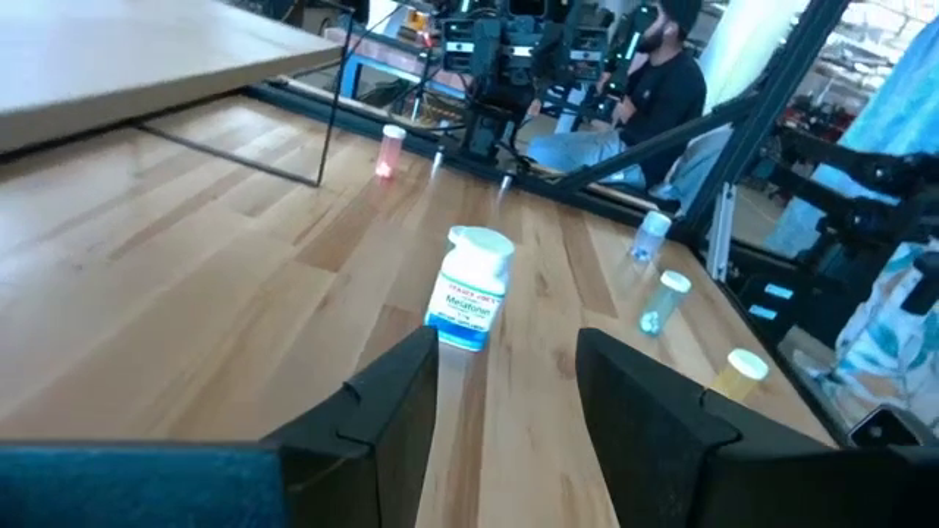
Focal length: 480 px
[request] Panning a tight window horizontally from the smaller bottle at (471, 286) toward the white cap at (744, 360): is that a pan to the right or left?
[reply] Right.
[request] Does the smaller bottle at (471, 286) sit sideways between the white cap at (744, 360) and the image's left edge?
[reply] Yes.
